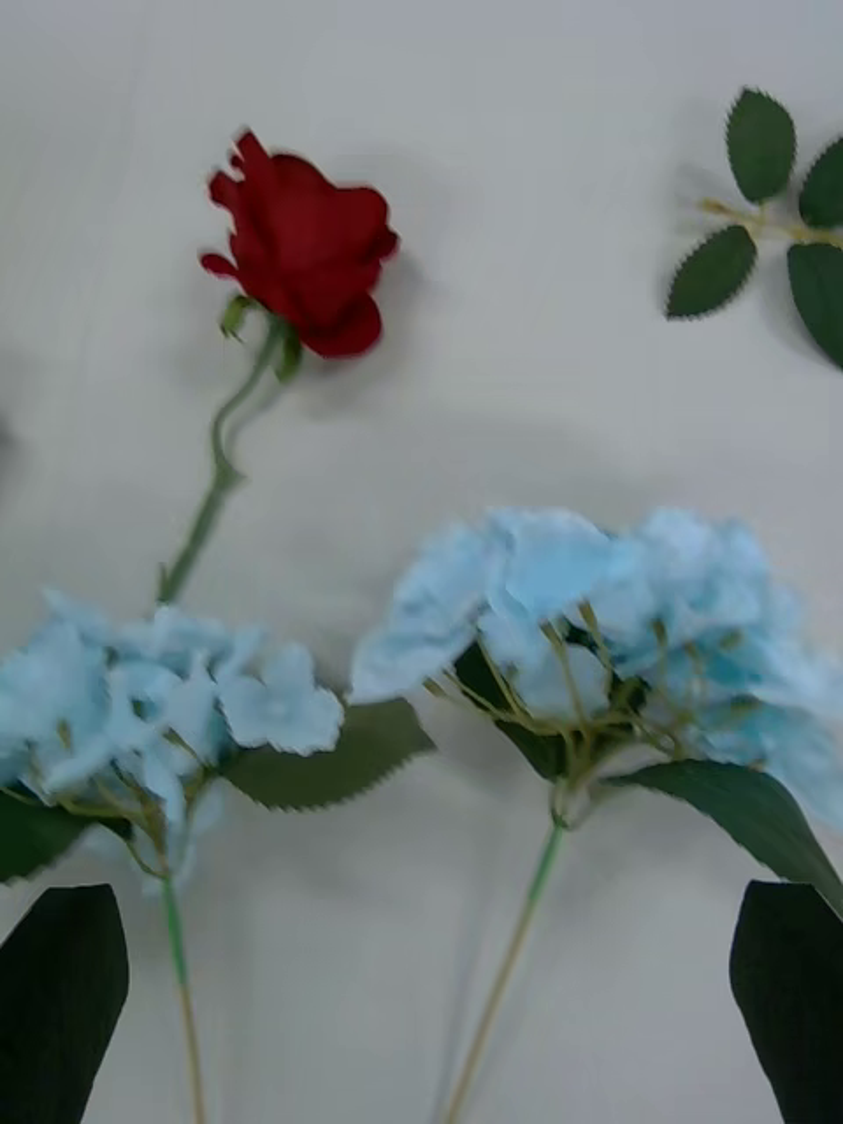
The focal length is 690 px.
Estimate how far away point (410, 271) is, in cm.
33.2
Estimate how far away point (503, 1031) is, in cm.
28.3
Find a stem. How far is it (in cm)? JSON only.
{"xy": [554, 836], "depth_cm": 28.6}
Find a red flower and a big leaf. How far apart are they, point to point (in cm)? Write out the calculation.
Red flower: at (308, 252), depth ≈ 28.3 cm
Big leaf: at (367, 747), depth ≈ 30.7 cm
Offset in the image plane ≈ 21.2 cm
Depth offset = 30.7 - 28.3 = 2.4 cm
Straight-line distance = sqrt(offset in the image plane^2 + depth offset^2) = sqrt(21.2^2 + 2.4^2) = 21.3 cm
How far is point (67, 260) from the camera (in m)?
0.370
